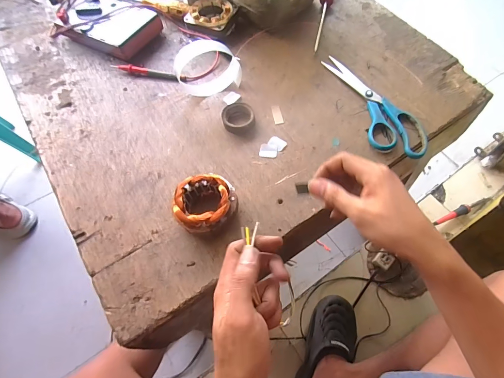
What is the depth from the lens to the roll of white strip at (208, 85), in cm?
45.9
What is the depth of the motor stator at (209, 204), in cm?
36.9
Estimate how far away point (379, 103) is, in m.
0.463
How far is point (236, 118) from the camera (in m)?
0.435
